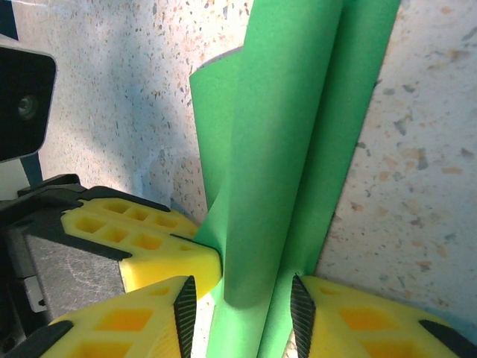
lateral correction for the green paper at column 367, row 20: 1in to the right
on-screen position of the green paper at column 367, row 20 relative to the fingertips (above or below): above
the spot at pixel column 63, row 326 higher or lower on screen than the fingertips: lower
